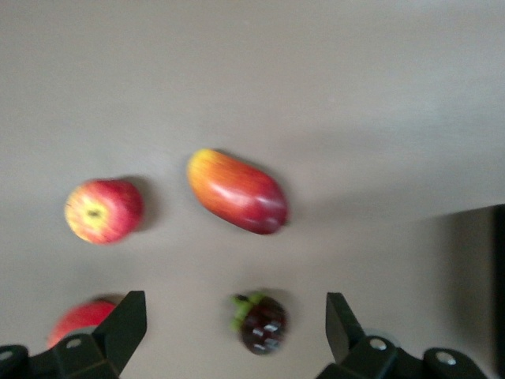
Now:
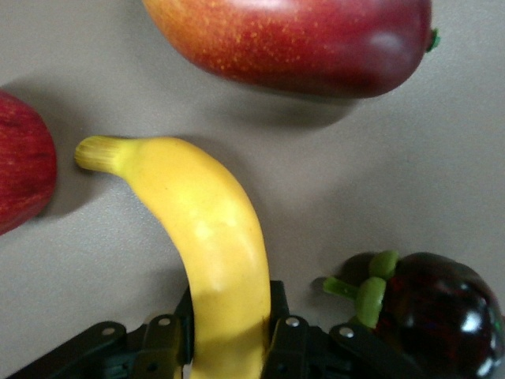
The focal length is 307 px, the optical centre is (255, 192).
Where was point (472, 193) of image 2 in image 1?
[309, 281]
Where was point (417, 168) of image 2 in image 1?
[288, 262]
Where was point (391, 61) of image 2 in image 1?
[271, 228]
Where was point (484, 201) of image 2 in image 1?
[313, 286]
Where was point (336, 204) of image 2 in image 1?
[248, 265]
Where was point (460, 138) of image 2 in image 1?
[310, 256]
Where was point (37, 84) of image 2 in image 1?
[141, 177]
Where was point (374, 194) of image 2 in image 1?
[266, 267]
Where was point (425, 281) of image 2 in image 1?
[263, 309]
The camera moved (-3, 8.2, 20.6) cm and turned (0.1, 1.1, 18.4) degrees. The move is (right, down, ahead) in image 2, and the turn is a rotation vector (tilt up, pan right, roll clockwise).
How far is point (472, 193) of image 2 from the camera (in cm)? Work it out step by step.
Same point in image 1: (309, 281)
Lens distortion: small
Corrected for the turn = (309, 281) rotated by (-0.1, -1.1, -18.4) degrees = (328, 261)
Shift in x = 328 - 472 = -144 px
Pixels from centre = 328 - 255 = 73 px
Depth = (focal length * move right - pixels from centre * move ahead) / shift = (307 * (-3) - 73 * 20.6) / (-144) = (-921 - 1503.8) / (-144) = -2424.8 / (-144) = 16.8 cm
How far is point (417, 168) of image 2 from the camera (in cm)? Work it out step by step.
Same point in image 1: (288, 262)
Lens distortion: small
Corrected for the turn = (288, 262) rotated by (-0.1, -1.1, -18.4) degrees = (303, 249)
Shift in x = 303 - 417 = -114 px
Pixels from centre = 303 - 255 = 48 px
Depth = (focal length * move right - pixels from centre * move ahead) / shift = (307 * (-3) - 48 * 20.6) / (-114) = (-921 - 988.8) / (-114) = -1909.8 / (-114) = 16.8 cm
